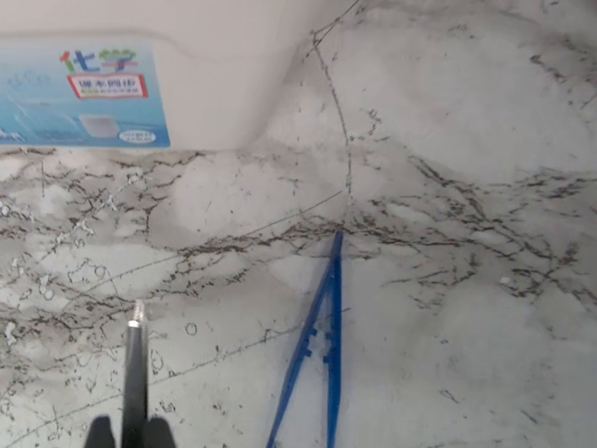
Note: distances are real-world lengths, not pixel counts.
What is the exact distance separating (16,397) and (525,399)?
8.93 inches

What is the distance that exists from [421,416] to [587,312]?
0.09 meters

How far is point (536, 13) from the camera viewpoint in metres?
0.31

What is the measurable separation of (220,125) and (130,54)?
7.3 centimetres

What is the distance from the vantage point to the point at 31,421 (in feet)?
0.68

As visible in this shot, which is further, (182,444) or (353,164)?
(353,164)

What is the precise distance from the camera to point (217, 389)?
228 millimetres

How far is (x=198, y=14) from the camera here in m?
0.12

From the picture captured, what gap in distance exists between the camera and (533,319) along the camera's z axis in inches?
10.36

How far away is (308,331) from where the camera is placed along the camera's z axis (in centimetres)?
24.1

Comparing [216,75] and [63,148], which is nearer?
[216,75]

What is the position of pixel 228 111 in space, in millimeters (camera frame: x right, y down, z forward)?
(-30, -44, 199)

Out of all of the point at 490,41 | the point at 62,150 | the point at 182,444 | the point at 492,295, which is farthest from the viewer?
the point at 490,41

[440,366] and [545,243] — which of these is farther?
[545,243]

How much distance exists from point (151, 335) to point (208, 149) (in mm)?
93

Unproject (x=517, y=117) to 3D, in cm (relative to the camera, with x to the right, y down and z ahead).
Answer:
(10.3, -5.3, 28.8)

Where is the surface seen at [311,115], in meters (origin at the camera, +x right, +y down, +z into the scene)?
(0.005, -0.056, 0.270)

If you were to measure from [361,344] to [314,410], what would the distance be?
35 mm

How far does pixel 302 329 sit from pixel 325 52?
0.14m

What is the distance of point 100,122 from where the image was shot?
0.645ft

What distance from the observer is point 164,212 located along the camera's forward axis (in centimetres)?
24.3

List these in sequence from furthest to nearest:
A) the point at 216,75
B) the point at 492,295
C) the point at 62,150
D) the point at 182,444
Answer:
the point at 492,295 → the point at 62,150 → the point at 182,444 → the point at 216,75

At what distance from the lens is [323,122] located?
271 millimetres
